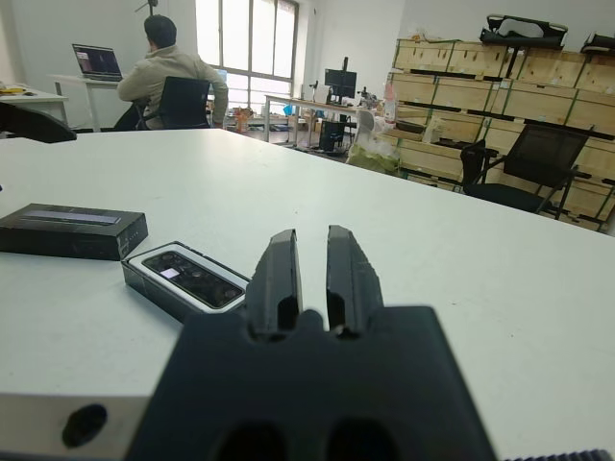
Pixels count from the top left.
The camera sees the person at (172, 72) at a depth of one hundred seventy-seven centimetres.
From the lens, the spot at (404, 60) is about two hundred seventy-eight centimetres away.
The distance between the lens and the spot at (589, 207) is two hundred nineteen centimetres.
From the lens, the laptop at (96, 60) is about two hundred twenty centimetres away.
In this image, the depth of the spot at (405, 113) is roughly two hundred eighty-three centimetres.
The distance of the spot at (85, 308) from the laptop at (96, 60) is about two hundred ninety-six centimetres.
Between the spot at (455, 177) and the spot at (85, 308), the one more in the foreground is the spot at (85, 308).
